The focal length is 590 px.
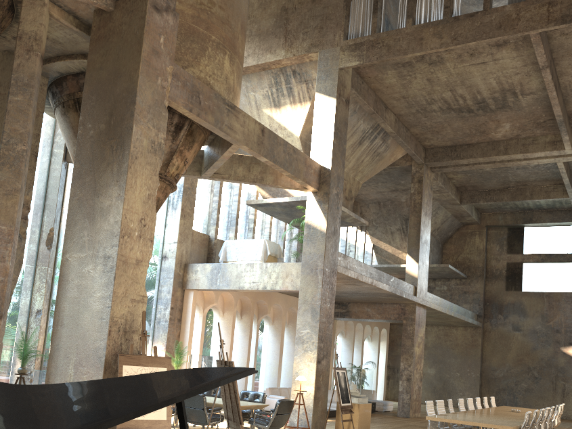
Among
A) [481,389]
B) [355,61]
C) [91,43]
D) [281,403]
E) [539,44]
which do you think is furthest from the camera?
[481,389]

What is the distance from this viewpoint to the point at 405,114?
736 inches

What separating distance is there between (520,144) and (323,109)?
8161mm

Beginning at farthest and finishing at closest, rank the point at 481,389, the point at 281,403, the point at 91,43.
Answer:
1. the point at 481,389
2. the point at 281,403
3. the point at 91,43

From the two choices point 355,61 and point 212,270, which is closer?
point 355,61

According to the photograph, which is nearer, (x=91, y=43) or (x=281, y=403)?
(x=91, y=43)

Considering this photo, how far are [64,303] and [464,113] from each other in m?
13.9

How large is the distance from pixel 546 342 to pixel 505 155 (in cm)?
1097

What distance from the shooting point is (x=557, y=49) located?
570 inches

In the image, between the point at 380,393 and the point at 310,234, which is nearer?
the point at 310,234

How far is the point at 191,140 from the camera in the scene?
1186cm

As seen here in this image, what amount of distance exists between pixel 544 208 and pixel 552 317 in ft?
16.3

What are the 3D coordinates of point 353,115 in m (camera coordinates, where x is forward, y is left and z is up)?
(18.02, -1.98, 2.90)

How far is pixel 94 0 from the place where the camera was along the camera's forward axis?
343 inches

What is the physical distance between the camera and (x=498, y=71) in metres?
15.7

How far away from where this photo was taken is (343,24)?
50.3ft

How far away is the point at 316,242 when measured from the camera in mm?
14176

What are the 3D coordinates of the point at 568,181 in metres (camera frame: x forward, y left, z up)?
(21.72, -10.25, 1.17)

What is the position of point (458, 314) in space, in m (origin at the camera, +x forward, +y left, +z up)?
(24.02, -7.08, -4.08)

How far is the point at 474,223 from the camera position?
28.7m

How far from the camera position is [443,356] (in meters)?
28.0

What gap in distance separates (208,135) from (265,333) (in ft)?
162

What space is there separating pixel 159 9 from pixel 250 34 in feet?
27.7
